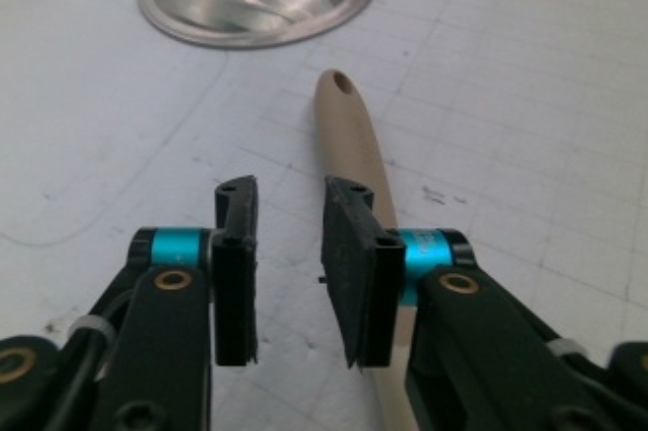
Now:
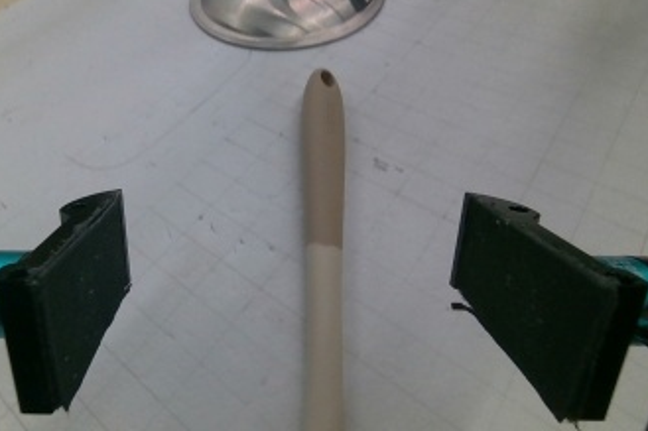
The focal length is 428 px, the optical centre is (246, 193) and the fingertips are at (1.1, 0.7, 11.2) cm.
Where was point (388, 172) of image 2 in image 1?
[447, 205]
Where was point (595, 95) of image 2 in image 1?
out of view
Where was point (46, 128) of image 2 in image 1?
out of view
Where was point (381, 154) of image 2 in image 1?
[430, 180]
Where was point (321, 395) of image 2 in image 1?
out of view
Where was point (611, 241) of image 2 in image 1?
out of view
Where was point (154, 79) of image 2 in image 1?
[105, 103]
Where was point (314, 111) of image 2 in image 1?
[334, 129]
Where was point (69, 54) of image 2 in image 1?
out of view
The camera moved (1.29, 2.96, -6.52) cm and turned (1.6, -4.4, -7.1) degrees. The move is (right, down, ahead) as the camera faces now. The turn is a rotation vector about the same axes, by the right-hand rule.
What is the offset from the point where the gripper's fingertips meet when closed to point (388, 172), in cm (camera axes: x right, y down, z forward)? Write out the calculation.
Same point in image 1: (447, 205)
Lens distortion: small
With the camera's turn undone = (447, 205) rotated by (-1.6, 4.4, 7.1) degrees = (485, 246)
Parallax in x = 485 - 388 = 97 px
Pixels from centre = 485 - 246 = 239 px
Depth = (focal length · move right - pixels from centre · move ahead) / parallax = (428 · 1.29 - 239 · (-6.52)) / 97 = (552.12 - (-1558.28)) / 97 = 2110.4 / 97 = 21.8 cm
Right of the camera = (x - centre x) · depth / focal length = (388 - 246) · 21.8 / 428 = 7.2 cm
Down from the camera = (y - centre y) · depth / focal length = (172 - 193) · 21.8 / 428 = -1.1 cm
From the fingertips = (right, down, depth) - fingertips = (7.2, -1.1, 21.8) - (1.1, 0.7, 11.2) = (6.1, -1.8, 10.6) cm
Between the fingers? no
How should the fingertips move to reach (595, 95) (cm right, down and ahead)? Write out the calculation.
Same point in image 1: out of view, so can't triangulate
Depth by eye ≈ 23.4 cm
Right of the camera ≈ 19.3 cm
Down from the camera ≈ -5.4 cm
From the fingertips = (right, down, depth) - fingertips = (19.3, -5.4, 23.4) - (1.1, 0.7, 11.2) = (18.2, -6.1, 12.2) cm
Between the fingers? no
